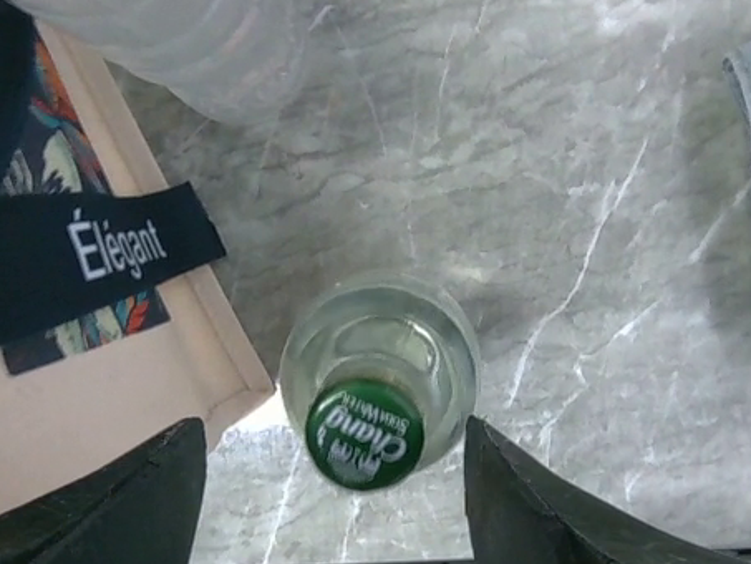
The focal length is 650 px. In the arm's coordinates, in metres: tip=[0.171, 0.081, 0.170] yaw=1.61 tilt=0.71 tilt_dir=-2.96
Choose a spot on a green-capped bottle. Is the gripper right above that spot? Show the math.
Green-capped bottle: at (373, 374)
Where the gripper would land: (330, 435)
Offset right in the picture ≈ 0.010 m
Offset up in the picture ≈ 0.015 m
Picture right, in the arm's axes = (cos(yaw), sin(yaw)) = (cos(1.61), sin(1.61)) = (-0.039, 0.999)
Picture up, in the arm's axes = (-sin(yaw), cos(yaw)) = (-0.999, -0.039)
Move = offset right × picture right + offset up × picture up = 0.010 × (-0.039, 0.999) + 0.015 × (-0.999, -0.039) = (-0.015, 0.009) m
Goal = tip + move = (0.171, 0.081) + (-0.015, 0.009) = (0.156, 0.090) m
Distance to move = √((-0.015)² + 0.009²) = 0.017 m
Lined up (within 0.02 m)? 0.017 < 0.02, so yes
